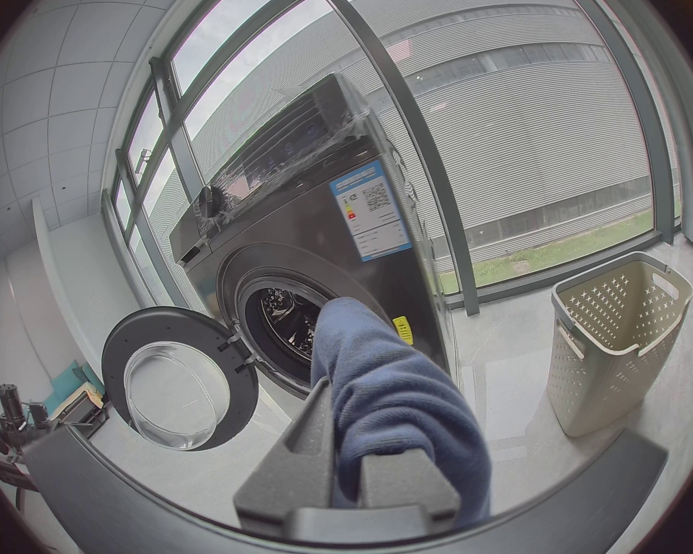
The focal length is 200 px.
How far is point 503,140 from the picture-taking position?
654 millimetres

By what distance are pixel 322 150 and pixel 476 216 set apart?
3.036 ft

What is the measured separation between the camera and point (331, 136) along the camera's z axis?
0.199m

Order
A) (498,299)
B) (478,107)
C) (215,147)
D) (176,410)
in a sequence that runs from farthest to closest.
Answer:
(215,147)
(498,299)
(478,107)
(176,410)

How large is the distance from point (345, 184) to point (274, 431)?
974 millimetres

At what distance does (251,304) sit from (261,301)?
0.054 metres

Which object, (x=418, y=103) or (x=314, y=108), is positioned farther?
(x=418, y=103)

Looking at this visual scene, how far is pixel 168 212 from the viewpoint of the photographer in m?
1.550

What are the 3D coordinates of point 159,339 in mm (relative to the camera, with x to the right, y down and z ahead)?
(-462, 161, 373)

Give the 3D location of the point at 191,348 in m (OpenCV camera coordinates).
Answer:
(-0.390, 0.185, 0.415)

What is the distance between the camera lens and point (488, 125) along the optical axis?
0.649m

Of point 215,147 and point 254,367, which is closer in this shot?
point 254,367

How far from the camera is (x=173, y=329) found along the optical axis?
1.285ft

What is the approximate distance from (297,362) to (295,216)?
433 mm

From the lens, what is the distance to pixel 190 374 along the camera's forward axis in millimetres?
377

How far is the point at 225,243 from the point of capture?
1.150 feet

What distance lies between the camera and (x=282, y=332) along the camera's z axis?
0.596 metres

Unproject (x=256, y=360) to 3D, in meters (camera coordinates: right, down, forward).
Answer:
(-0.269, 0.252, 0.549)

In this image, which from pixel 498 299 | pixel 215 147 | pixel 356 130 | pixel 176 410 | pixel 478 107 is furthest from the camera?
pixel 215 147

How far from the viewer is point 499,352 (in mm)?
644

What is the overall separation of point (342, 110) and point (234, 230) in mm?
262

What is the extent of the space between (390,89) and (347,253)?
82.0cm

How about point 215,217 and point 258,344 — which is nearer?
point 215,217
